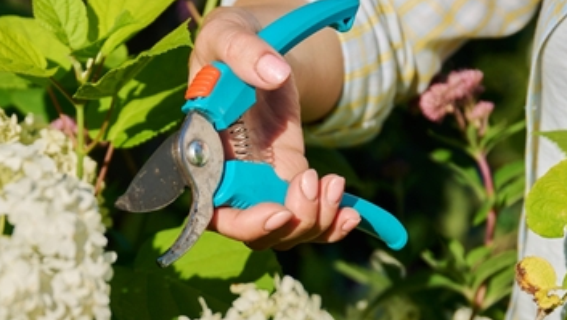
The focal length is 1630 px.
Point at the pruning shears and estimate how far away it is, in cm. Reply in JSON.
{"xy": [238, 171], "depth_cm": 103.4}
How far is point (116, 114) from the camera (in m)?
1.136
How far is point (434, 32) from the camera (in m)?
1.353
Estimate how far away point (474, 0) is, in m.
1.340
